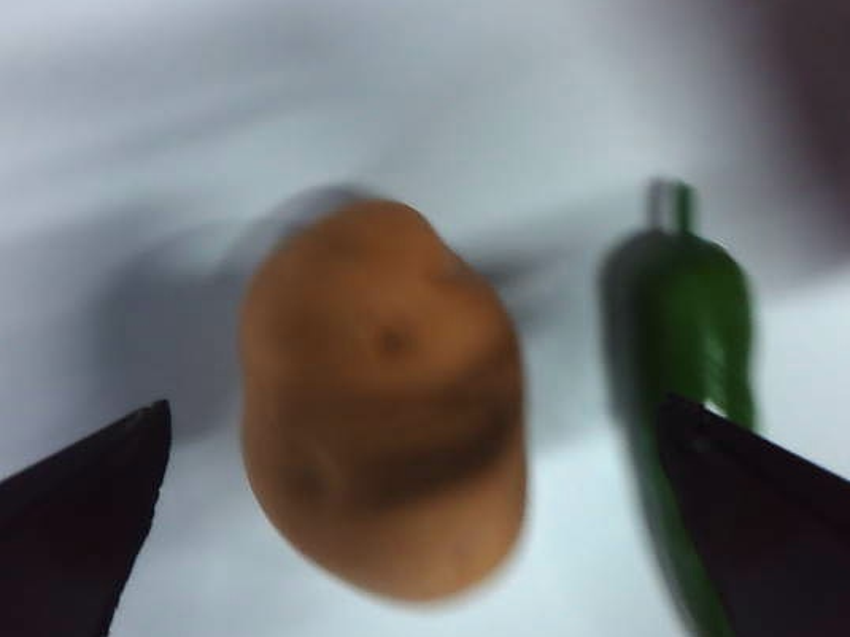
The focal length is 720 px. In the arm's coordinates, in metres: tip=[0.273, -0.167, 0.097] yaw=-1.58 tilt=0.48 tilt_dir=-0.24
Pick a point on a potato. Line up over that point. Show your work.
Potato: at (382, 396)
Spot straight below the gripper: (405, 412)
Error right in the image ≈ -0.005 m
Error up in the image ≈ 0.003 m
Image right, in the arm's axes = (cos(yaw), sin(yaw)) = (cos(-1.58), sin(-1.58)) = (-0.009, -1.000)
Image up, in the arm's axes = (-sin(yaw), cos(yaw)) = (1.000, -0.009)
Move = error right · image right + error up · image up = -0.005 · (-0.009, -1.000) + 0.003 · (1.000, -0.009) = (0.003, 0.005) m
Target = tip + move = (0.273, -0.167) + (0.003, 0.005) = (0.276, -0.162) m
Length of the move = √(0.003² + 0.005²) = 0.006 m
Already lined up (within 0.02 m)? 0.006 < 0.02, so yes
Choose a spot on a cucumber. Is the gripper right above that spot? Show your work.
Cucumber: at (698, 353)
Spot straight below the gripper: (405, 412)
Error right in the image ≈ 0.081 m
Error up in the image ≈ 0.012 m
Image right, in the arm's axes = (cos(yaw), sin(yaw)) = (cos(-1.58), sin(-1.58)) = (-0.009, -1.000)
Image up, in the arm's axes = (-sin(yaw), cos(yaw)) = (1.000, -0.009)
Move = error right · image right + error up · image up = 0.081 · (-0.009, -1.000) + 0.012 · (1.000, -0.009) = (0.011, -0.081) m
Target = tip + move = (0.273, -0.167) + (0.011, -0.081) = (0.284, -0.248) m
Length of the move = √(0.011² + (-0.081)²) = 0.082 m
Lined up (within 0.02 m)? 0.082 ≥ 0.02, so no
